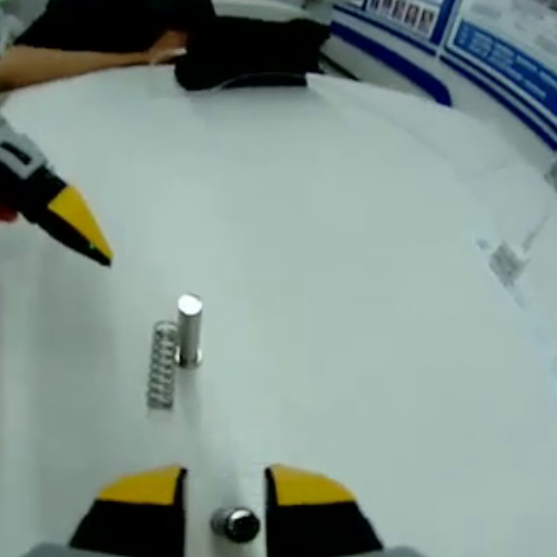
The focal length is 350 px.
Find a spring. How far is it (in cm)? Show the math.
Position in the image: (163, 339)
Endpoints: (159, 409), (165, 321)
Apparent size = sqrt((165 - 159)^2 + (409 - 321)^2) = 88 px
Real size ≈ 5.3 cm
Distance from the camera = focal length * real size / apparent size = 350 * 5.3 / 88 = 21.1 cm
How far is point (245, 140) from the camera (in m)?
0.379
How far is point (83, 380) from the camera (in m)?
0.198
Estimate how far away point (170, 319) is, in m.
0.230
